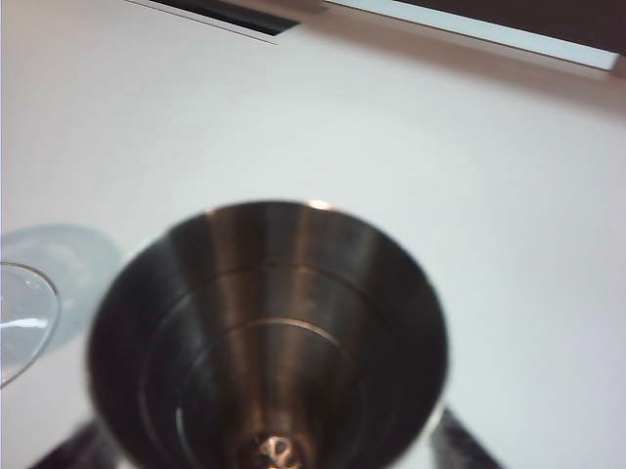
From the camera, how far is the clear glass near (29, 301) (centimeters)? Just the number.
19.3
